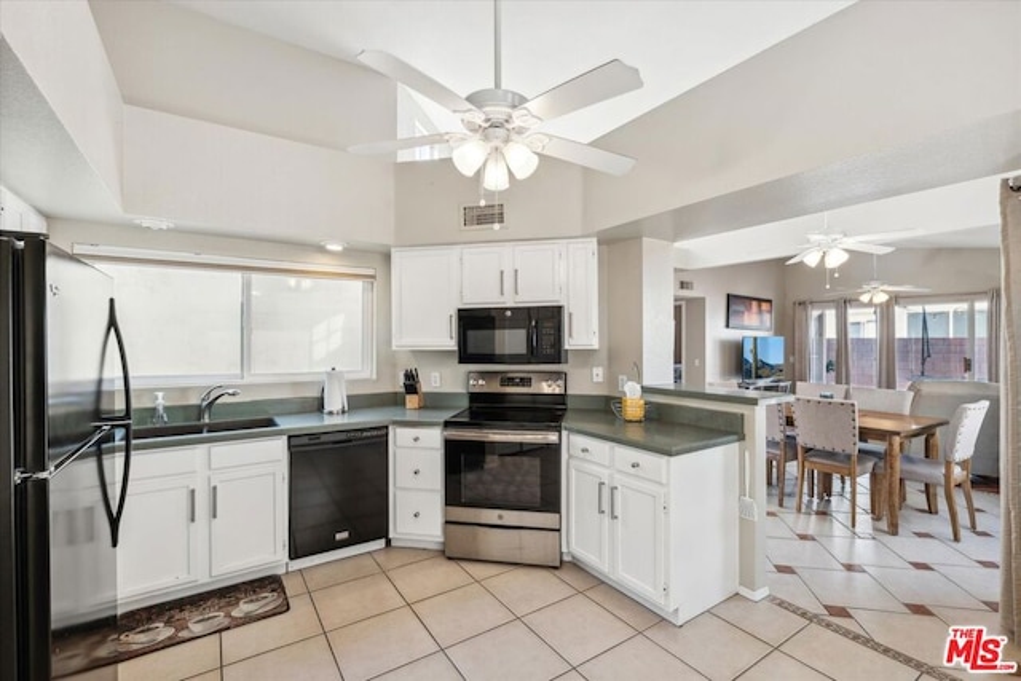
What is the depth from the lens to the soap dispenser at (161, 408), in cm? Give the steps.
Edges: (160, 391), (160, 425)
True size parallel to the image plane ≈ 21.0 cm
Apparent size = 425 - 391 = 34 px
Focal length ≈ 450 px
Distance = focal length · true size / apparent size = 450 · 21.0 / 34 = 277.9 cm
